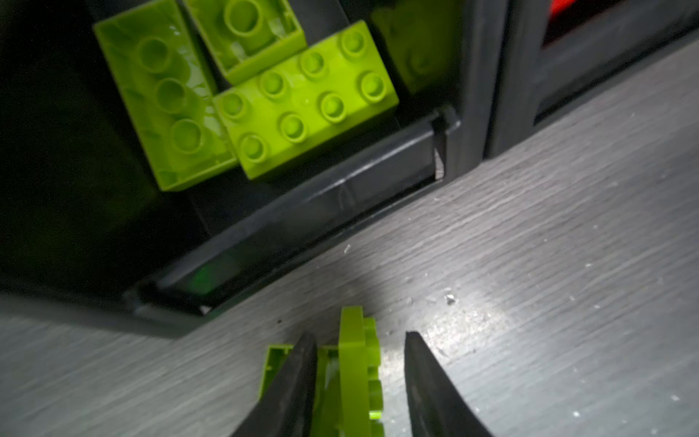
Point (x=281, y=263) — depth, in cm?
Approximately 7.9 cm.
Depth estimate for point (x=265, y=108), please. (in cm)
Approximately 8.9 cm.
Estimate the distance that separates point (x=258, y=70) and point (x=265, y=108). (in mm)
Approximately 14 mm.
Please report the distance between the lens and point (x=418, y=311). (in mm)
Approximately 113 mm.
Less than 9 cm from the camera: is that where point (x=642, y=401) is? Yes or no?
No.
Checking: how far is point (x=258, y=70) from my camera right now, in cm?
Approximately 9.0 cm.
